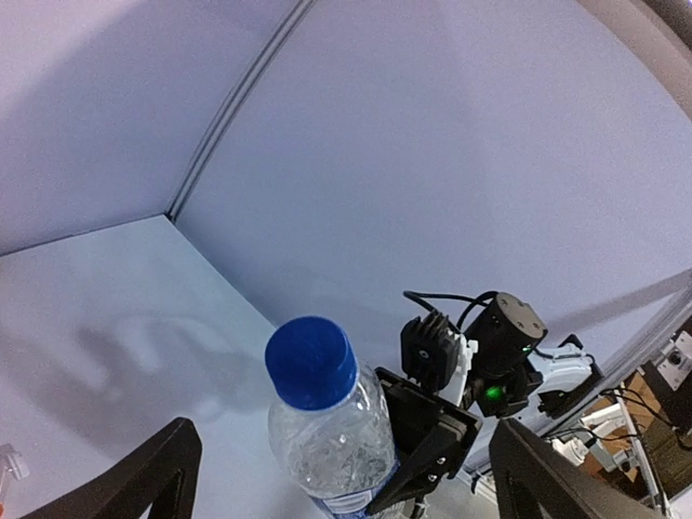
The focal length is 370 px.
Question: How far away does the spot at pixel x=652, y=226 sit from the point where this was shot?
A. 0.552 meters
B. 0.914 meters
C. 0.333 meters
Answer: A

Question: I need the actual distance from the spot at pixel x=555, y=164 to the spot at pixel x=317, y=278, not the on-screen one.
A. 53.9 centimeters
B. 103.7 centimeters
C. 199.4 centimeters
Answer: A

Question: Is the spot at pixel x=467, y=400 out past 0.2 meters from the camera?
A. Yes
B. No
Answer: A

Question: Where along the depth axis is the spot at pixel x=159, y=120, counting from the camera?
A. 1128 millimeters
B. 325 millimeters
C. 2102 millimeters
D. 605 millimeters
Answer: D

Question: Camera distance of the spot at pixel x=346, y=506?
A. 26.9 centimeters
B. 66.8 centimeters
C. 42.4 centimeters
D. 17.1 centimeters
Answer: D

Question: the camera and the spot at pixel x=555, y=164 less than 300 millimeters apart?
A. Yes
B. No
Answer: B

